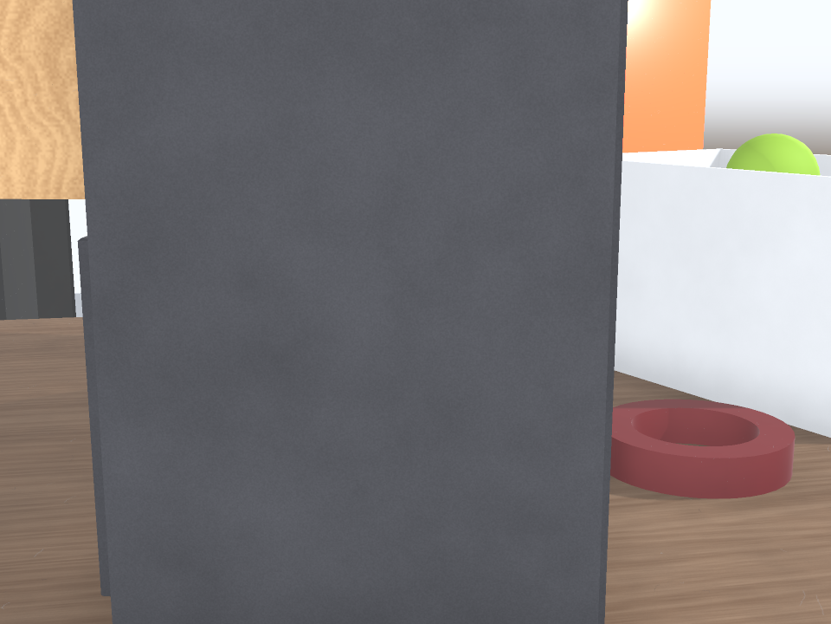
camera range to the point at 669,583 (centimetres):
49.7
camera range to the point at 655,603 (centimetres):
47.8
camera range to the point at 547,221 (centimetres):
39.1
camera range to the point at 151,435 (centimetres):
41.6
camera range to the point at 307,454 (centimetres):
41.4
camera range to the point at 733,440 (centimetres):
67.6
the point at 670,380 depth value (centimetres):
82.2
